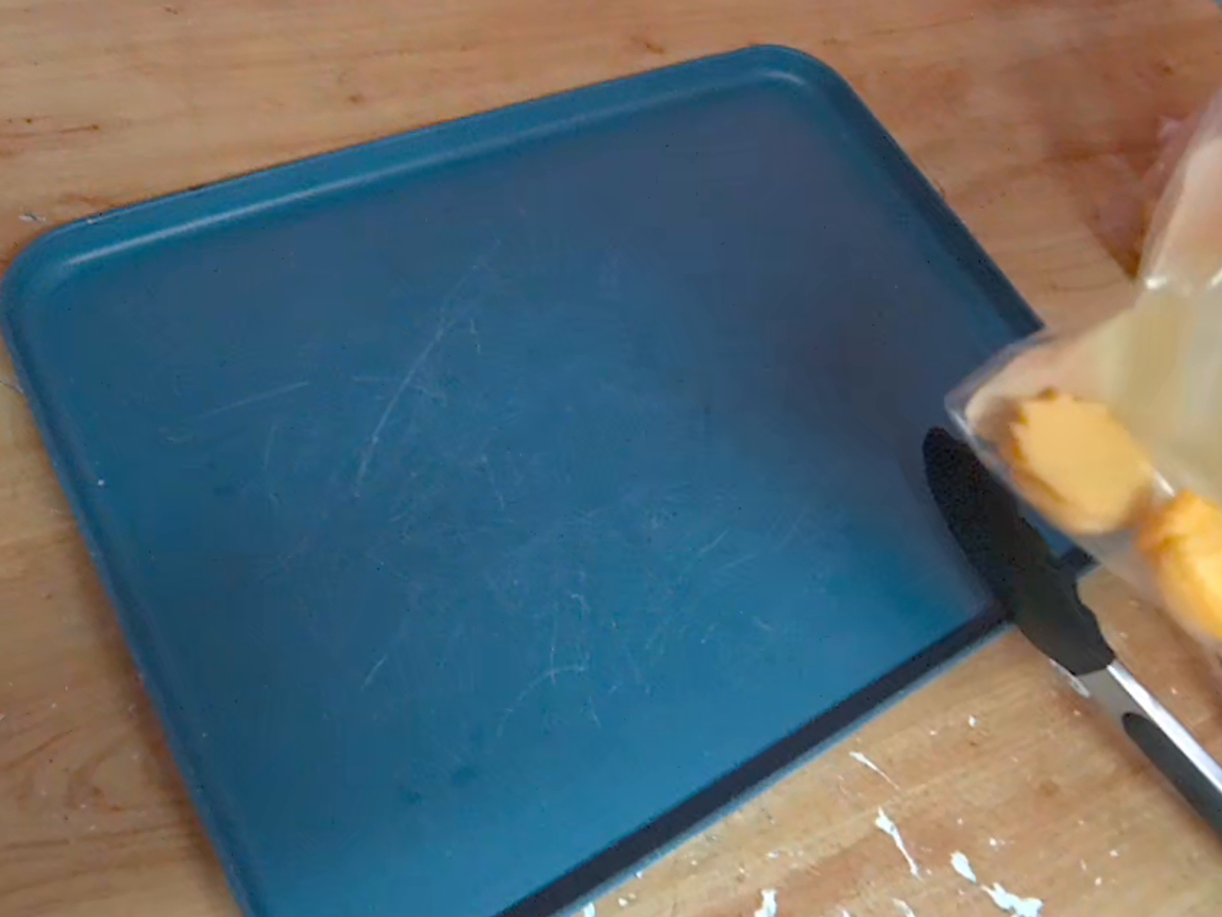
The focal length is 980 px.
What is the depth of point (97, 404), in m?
0.321
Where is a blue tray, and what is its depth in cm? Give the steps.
Pixel: (492, 396)
Endpoints: (437, 127), (717, 814)
Size in the image = √((717 − 437)² + (814 − 127)²) = 742 px
Physical size ≈ 27.5 cm
Depth = focal length × physical size / size in the image = 980 × 27.5 / 742 = 36.3 cm
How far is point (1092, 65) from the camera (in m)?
0.541
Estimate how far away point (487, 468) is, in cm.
34.2
